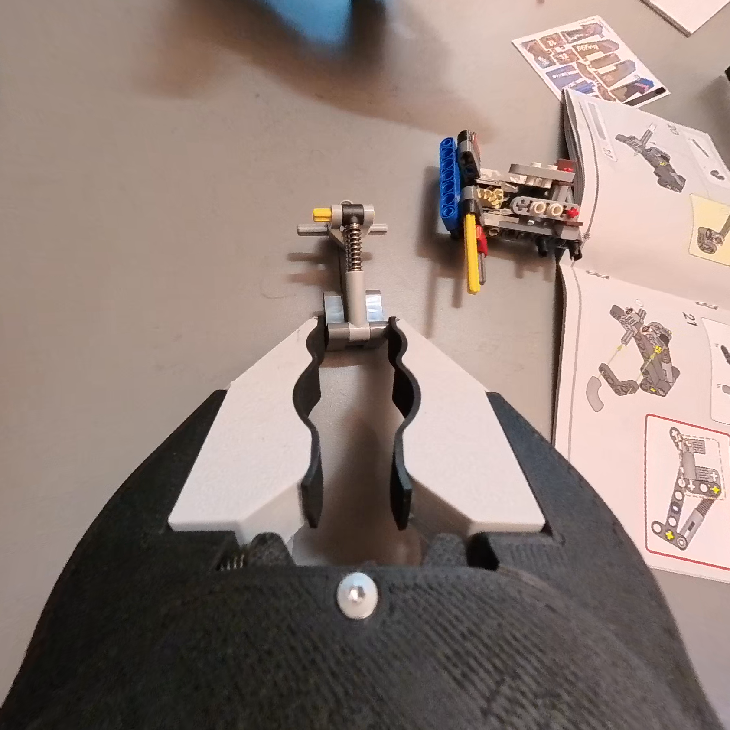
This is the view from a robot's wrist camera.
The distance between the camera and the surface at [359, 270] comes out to five inches.
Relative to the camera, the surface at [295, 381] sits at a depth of four inches.
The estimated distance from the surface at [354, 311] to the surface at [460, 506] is three inches.
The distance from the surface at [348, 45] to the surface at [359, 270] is seven inches.
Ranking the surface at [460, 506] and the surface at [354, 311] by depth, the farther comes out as the surface at [354, 311].
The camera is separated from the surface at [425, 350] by four inches.
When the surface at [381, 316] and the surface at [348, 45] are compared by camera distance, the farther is the surface at [348, 45].
